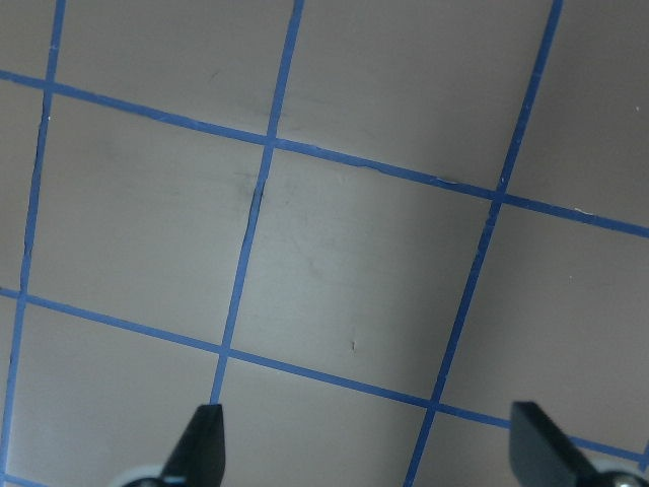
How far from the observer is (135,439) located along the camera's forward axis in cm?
55.6

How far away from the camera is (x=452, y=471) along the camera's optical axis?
533mm

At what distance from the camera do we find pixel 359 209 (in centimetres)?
48.9

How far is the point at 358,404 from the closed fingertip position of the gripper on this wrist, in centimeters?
38.7

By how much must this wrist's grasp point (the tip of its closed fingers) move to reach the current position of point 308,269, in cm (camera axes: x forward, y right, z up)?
(34.4, -3.4, 3.0)

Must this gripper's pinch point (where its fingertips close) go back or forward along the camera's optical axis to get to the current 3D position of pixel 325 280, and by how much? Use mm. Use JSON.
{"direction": "forward", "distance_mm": 344}

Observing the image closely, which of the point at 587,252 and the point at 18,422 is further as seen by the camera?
the point at 18,422

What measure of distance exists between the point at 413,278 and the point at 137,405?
352 mm

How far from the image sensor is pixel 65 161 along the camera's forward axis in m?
0.503

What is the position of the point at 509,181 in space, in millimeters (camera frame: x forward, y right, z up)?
(473, 182, 62)

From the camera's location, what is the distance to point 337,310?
51.0 cm

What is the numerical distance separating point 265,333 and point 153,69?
0.988 ft

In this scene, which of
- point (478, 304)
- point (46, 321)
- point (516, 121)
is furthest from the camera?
point (46, 321)

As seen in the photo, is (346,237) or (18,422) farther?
(18,422)

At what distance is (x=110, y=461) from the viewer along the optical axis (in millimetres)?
564

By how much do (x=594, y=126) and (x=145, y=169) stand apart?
0.458m

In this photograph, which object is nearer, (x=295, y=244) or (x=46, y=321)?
(x=295, y=244)

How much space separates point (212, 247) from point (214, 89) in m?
0.164

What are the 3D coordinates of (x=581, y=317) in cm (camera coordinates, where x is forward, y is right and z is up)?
(49.1, 26.4, -7.8)

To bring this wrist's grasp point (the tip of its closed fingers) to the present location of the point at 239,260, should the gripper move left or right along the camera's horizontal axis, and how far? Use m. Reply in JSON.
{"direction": "left", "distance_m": 0.109}

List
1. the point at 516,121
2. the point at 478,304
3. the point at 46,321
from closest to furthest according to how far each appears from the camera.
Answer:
1. the point at 516,121
2. the point at 478,304
3. the point at 46,321

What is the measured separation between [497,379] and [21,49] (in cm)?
61.4

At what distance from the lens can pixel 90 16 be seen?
18.72 inches

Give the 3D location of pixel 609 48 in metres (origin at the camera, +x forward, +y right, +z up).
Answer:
(0.444, 0.267, 0.185)

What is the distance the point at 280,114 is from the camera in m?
0.478

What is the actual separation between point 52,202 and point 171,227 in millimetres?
136

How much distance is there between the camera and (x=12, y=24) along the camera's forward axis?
483mm
